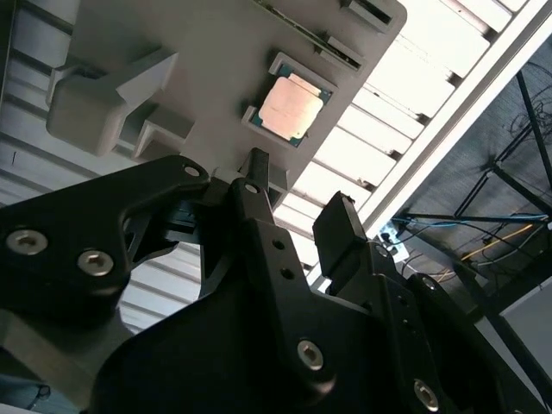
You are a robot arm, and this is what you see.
**Which lies at the greater depth: the spot at (282, 321) or the spot at (181, 149)?**
The spot at (181, 149)

**how far is it the spot at (545, 239) to the spot at (282, 321)
A rough figure will do.**
About 176 centimeters

**Is the spot at (545, 239) or is the spot at (388, 348) the farther one from the camera?**
The spot at (545, 239)

**Distance of the spot at (530, 163) from the lens? A rough figure will do.**
About 124 centimeters

**Checking: how far is the spot at (504, 147) from my camera right now? A rough figure will do.**
About 121 centimeters

**Depth reading at the spot at (179, 279)? A rough figure will do.**
About 40 centimeters

**How far do you reckon the spot at (388, 348) is from the spot at (181, 149)? A rough figure will do.**
About 27 centimeters

